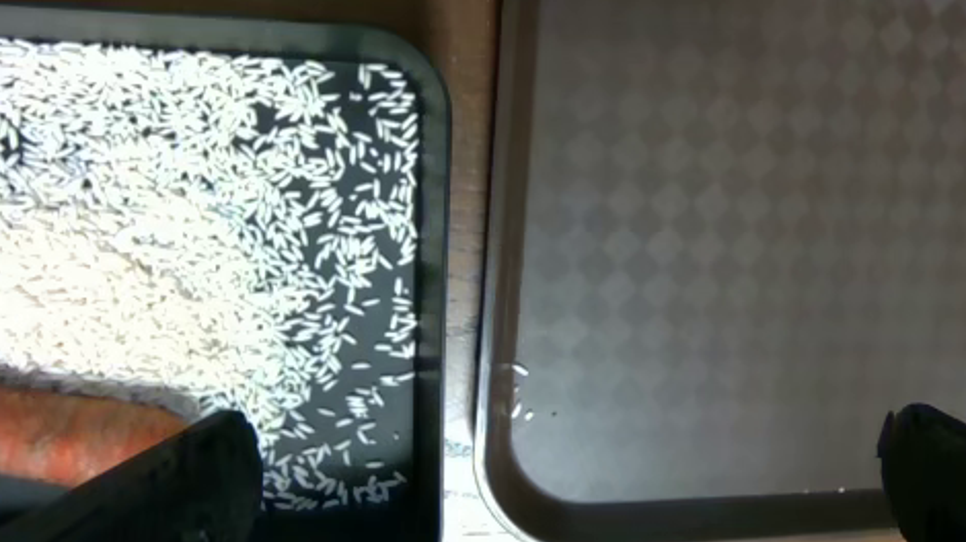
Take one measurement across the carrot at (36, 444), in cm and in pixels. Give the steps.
Physical size ≈ 2.6 cm
Edges: (31, 478), (44, 393)
Size in pixels = √((44 − 31)² + (478 − 393)²) = 86 px
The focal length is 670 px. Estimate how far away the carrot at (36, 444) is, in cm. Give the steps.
Depth = focal length × physical size / size in pixels = 670 × 2.6 / 86 = 20.3 cm
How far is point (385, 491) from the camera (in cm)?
25.4
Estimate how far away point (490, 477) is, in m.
0.257
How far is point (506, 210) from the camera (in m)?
0.245
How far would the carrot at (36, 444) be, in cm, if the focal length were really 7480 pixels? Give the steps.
Depth = focal length × physical size / size in pixels = 7480 × 2.6 / 86 = 226.1 cm
